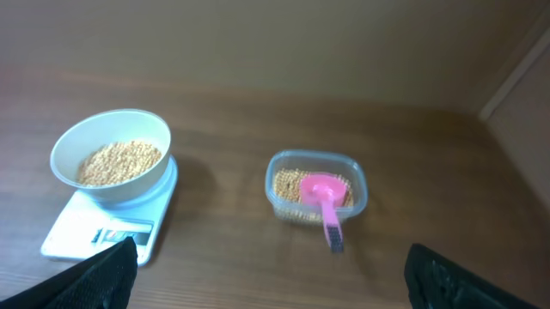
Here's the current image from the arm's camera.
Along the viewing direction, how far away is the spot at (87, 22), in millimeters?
~634 mm.

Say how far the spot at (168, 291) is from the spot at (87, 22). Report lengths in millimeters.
~621 mm.

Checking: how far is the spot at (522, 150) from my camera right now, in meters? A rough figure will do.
~0.63 m.

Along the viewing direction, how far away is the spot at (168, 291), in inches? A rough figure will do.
~15 in.

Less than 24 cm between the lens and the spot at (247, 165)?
No.

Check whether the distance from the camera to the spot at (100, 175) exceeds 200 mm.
Yes.

